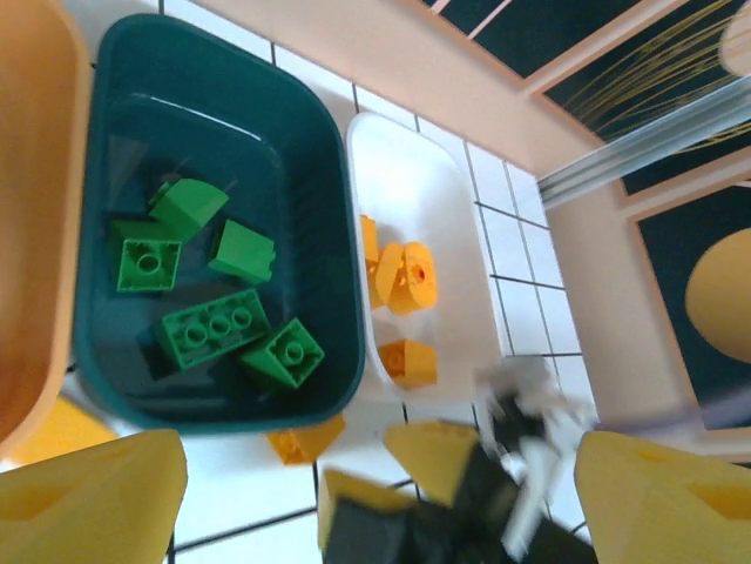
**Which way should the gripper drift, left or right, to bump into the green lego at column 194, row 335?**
left

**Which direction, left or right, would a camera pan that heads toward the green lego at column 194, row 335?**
left

